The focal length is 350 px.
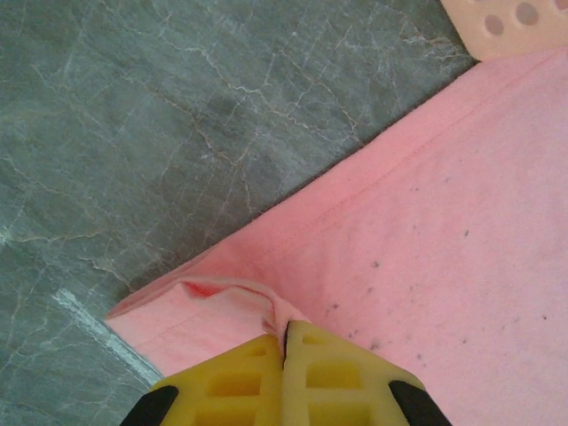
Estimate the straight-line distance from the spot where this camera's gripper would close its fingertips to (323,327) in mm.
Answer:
90

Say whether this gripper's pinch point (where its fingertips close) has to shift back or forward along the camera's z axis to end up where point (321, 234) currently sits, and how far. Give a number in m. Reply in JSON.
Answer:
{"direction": "forward", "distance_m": 0.070}

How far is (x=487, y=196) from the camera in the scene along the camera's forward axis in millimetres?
177

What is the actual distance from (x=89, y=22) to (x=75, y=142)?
4.5cm

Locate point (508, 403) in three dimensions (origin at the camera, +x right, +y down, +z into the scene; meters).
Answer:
(0.143, 0.118, 0.216)

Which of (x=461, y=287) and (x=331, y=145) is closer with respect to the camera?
(x=331, y=145)

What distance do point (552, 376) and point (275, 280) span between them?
0.639 ft

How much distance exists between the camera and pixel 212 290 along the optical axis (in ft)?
0.49

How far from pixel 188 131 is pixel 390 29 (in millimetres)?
96

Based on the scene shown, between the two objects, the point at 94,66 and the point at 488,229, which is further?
the point at 488,229

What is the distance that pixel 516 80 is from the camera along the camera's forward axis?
0.16m

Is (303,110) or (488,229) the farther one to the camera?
(488,229)

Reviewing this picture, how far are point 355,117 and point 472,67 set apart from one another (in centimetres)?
6.1

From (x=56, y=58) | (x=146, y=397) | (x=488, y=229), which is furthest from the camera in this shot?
(x=488, y=229)

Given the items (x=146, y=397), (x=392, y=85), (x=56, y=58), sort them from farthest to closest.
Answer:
(x=392, y=85) > (x=56, y=58) > (x=146, y=397)

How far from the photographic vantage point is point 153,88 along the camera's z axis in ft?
0.45

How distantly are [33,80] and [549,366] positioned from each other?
310 millimetres

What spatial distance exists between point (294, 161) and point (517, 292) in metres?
0.15

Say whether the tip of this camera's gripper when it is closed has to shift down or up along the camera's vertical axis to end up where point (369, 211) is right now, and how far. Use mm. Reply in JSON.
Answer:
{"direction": "up", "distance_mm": 36}

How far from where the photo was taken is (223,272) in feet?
0.51

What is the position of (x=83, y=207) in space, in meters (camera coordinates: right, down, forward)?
(-0.081, -0.003, 0.143)

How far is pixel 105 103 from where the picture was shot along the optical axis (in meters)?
0.14

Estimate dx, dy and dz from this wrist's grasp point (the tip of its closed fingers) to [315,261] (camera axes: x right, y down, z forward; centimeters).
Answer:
(1.6, -1.2, 7.4)

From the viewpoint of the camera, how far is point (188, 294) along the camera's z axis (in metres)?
0.15

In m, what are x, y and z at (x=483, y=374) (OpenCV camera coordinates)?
(0.121, 0.096, 0.206)

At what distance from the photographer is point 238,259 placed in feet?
0.51

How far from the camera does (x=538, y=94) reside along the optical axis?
6.65 inches
